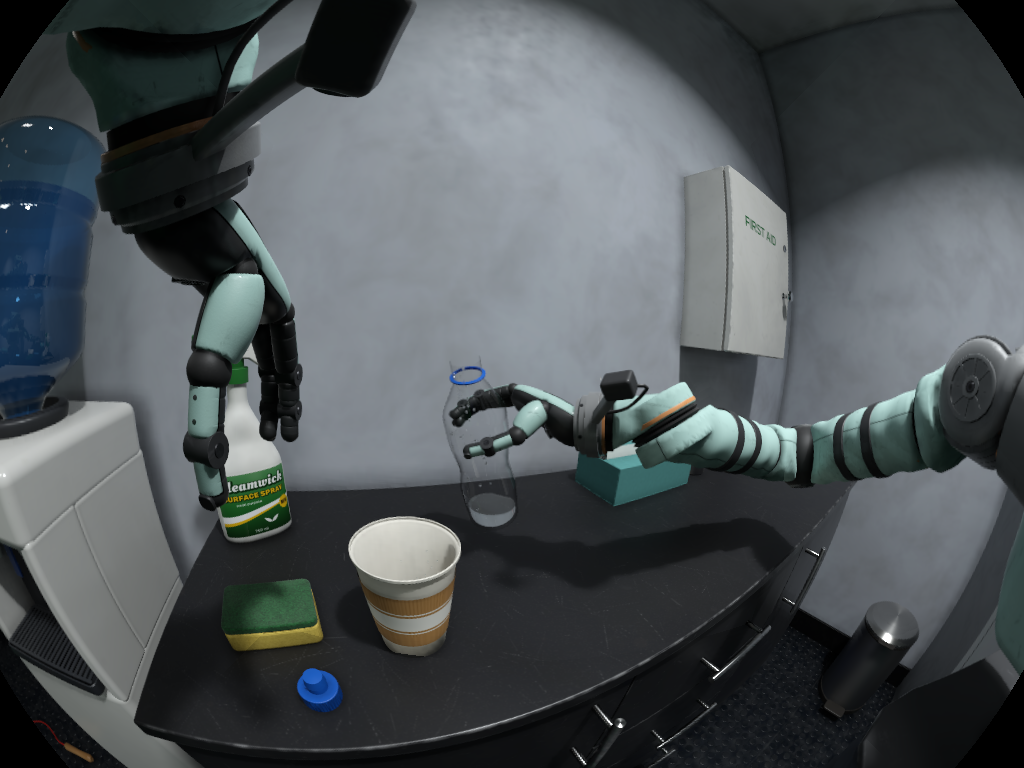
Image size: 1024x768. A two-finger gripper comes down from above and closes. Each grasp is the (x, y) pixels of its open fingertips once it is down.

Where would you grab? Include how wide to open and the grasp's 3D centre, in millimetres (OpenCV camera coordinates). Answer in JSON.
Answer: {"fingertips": [[290, 703], [351, 683]], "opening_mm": 56, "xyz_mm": [-148, 241, 170]}

